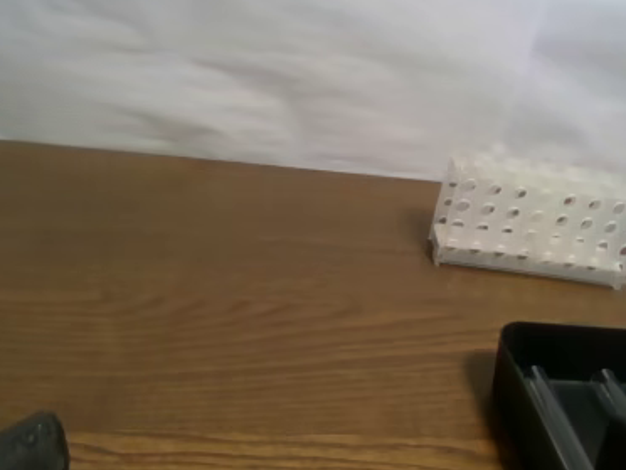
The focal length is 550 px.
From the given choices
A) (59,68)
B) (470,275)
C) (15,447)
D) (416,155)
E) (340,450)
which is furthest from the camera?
(416,155)

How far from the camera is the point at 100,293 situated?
398mm

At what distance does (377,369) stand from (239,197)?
258 mm

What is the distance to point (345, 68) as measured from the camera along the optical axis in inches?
23.17

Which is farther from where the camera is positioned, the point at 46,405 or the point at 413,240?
the point at 413,240

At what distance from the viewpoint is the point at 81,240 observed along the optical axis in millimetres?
454

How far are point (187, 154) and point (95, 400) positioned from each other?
368mm

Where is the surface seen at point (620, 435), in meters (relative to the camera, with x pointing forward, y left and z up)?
(0.088, -0.052, -0.034)

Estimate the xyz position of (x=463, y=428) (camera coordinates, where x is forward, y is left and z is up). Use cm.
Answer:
(32.9, -9.3, -11.9)

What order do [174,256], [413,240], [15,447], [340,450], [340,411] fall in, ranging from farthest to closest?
[413,240]
[174,256]
[340,411]
[340,450]
[15,447]

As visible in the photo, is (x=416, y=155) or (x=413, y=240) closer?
(x=413, y=240)

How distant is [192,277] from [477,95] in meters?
0.382

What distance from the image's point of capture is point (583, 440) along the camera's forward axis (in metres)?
0.328

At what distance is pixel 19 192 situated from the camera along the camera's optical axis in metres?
0.511

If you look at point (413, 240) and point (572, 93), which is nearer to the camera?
point (413, 240)

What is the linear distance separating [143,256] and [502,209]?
1.004 ft

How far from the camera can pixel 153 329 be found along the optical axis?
373 mm

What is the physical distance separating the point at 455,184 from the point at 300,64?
228 mm

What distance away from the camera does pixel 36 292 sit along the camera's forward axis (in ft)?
1.285

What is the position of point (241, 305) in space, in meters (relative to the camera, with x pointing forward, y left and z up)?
(0.406, 0.053, -0.053)

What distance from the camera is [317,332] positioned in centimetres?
39.1

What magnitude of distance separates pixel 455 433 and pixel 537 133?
433mm

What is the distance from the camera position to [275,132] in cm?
62.3
